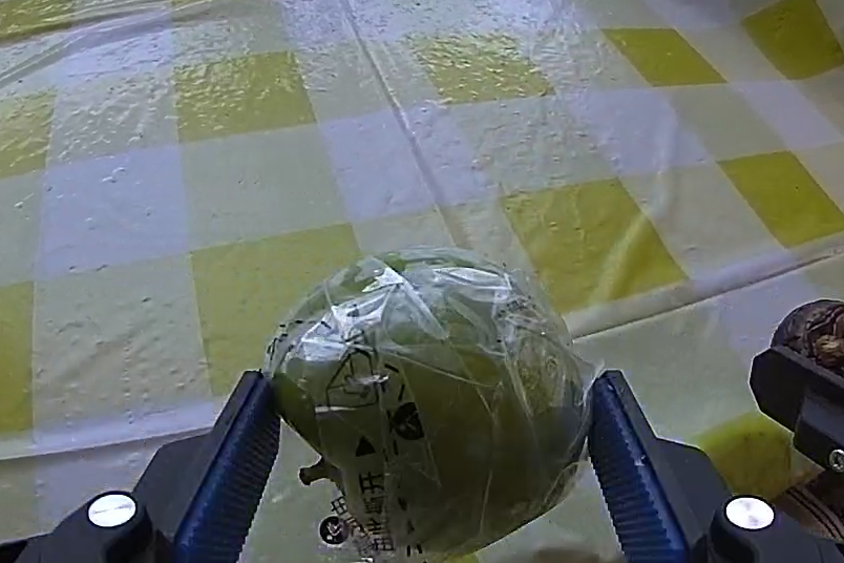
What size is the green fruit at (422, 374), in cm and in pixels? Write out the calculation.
Actual size ≈ 5.3 cm
Endpoints: (368, 257), (498, 538)
Apparent size = √((498 - 368)² + (538 - 257)²) = 310 px
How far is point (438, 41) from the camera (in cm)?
31.2
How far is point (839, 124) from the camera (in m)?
0.324
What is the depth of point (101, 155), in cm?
23.1
